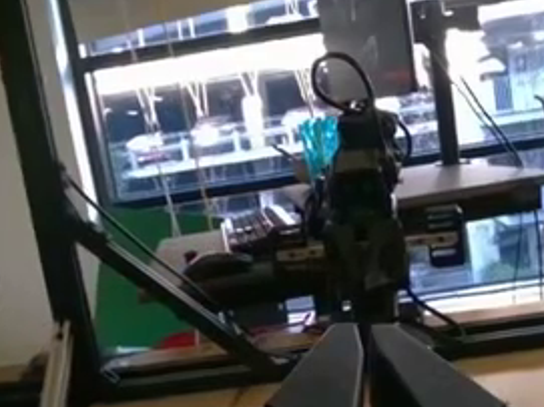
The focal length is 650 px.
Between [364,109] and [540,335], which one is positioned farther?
[540,335]

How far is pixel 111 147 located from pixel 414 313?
3085 mm

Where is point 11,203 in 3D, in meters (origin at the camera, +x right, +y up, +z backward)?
(-1.341, -0.004, -3.451)

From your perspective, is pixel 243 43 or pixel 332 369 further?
pixel 243 43

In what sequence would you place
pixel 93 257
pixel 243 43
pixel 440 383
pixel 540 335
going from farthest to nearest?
pixel 243 43 → pixel 93 257 → pixel 540 335 → pixel 440 383

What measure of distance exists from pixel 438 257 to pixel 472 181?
0.701 m

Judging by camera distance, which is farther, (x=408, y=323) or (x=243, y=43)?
(x=243, y=43)

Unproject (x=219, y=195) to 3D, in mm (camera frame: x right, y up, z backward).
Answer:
(-277, 41, -3589)

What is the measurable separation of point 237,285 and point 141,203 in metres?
2.699

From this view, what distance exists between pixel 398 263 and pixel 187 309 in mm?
304

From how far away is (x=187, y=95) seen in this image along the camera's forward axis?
141.12 inches

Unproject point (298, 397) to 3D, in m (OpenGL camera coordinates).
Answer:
(0.003, -0.023, -0.076)

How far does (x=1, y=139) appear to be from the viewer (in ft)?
11.401

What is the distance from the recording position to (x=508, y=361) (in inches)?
27.88

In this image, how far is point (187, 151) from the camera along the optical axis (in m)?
3.608

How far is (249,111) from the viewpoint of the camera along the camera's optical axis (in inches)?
139.44

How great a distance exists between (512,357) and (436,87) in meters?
1.091

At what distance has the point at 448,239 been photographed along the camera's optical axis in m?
0.596

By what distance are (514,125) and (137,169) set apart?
2056 mm

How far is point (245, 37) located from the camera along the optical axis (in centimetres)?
351.1

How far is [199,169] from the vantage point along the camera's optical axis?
3602 mm

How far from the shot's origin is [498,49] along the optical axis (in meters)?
3.429

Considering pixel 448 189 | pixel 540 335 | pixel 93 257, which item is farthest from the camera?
pixel 448 189
